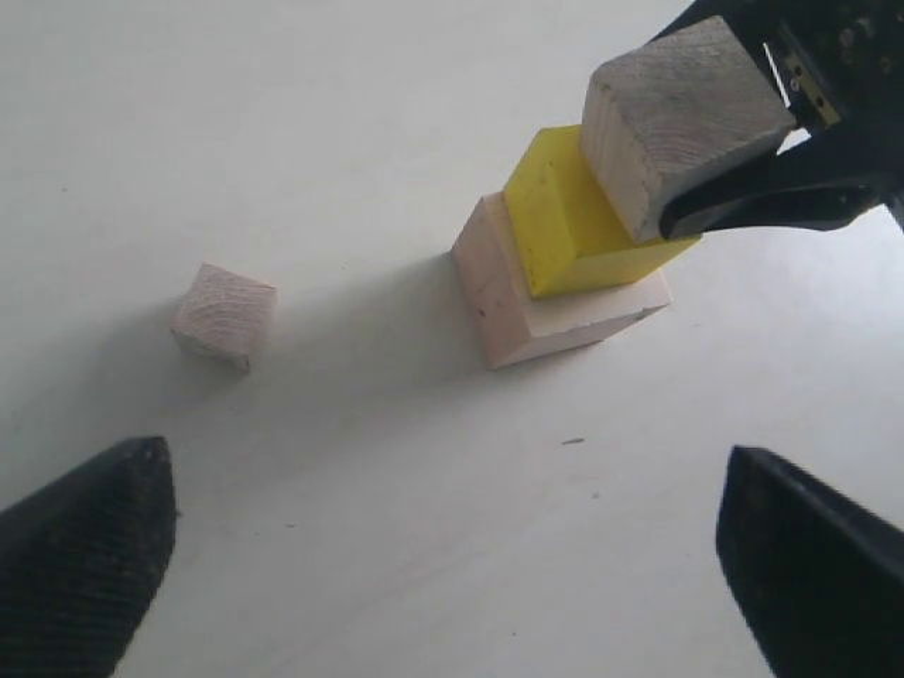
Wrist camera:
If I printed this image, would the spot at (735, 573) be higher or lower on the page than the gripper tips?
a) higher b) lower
b
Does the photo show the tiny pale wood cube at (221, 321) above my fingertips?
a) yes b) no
a
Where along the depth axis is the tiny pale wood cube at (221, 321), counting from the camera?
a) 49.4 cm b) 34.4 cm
b
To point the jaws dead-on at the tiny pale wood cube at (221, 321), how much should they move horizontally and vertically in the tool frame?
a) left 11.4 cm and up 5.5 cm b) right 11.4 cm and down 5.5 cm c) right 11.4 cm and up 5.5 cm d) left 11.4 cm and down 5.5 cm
d
